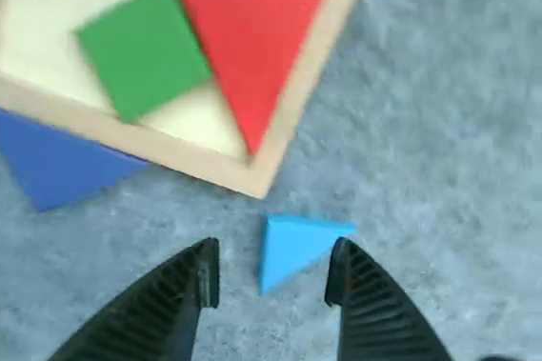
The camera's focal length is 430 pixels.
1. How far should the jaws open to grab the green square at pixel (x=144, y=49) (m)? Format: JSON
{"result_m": 0.036}
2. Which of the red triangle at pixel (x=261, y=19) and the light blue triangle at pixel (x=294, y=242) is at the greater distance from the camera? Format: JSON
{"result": "light blue triangle"}
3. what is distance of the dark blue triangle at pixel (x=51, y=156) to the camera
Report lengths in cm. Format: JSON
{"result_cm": 15.7}
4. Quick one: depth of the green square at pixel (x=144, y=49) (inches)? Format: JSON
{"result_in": 5.7}
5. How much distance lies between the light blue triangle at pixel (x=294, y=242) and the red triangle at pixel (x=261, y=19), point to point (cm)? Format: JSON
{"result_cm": 8.2}
